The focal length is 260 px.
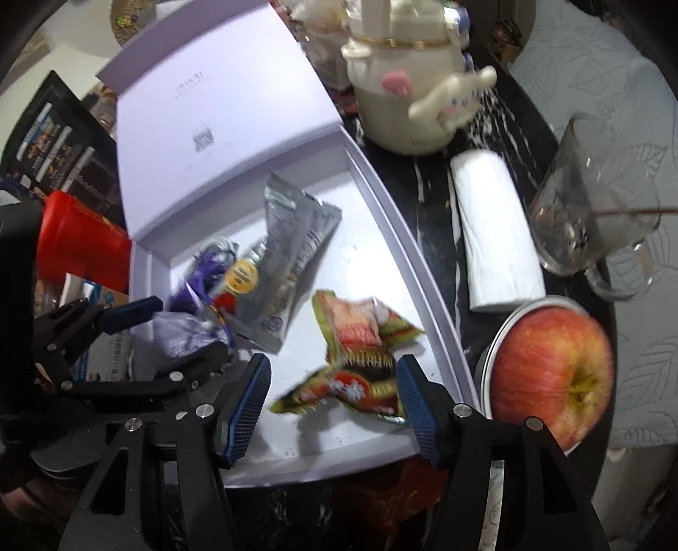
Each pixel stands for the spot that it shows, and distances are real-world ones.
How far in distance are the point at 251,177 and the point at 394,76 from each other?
136mm

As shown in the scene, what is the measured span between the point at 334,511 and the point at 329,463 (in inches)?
2.93

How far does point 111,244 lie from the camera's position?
0.23 m

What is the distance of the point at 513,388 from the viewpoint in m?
0.09

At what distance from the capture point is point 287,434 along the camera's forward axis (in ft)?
0.56

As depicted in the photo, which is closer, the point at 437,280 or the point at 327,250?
the point at 437,280

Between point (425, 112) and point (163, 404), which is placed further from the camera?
point (425, 112)

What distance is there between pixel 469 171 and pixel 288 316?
18.2 centimetres

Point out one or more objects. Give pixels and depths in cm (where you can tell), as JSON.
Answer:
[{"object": "cartoon-dog pot", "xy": [407, 102], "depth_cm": 14.4}, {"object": "glass mug", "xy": [593, 221]}, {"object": "box", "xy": [373, 247], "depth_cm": 19.7}, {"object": "leaf-patterned cushion", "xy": [615, 106]}, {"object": "apple", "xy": [551, 373], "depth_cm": 7.9}, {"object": "snack bag", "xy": [360, 356], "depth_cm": 12.3}]

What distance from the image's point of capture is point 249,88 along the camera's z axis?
0.17 meters

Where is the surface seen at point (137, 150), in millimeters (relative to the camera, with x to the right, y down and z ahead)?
(-203, -143, 184)

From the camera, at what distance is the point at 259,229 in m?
0.22

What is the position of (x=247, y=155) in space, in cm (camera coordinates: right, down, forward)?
(-6.8, -10.5, 17.9)

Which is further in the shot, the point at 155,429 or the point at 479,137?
the point at 479,137

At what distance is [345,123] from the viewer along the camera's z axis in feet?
0.81

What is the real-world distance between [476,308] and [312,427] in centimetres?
14.2

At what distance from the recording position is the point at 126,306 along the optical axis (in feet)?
0.47

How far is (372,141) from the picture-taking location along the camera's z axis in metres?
0.22
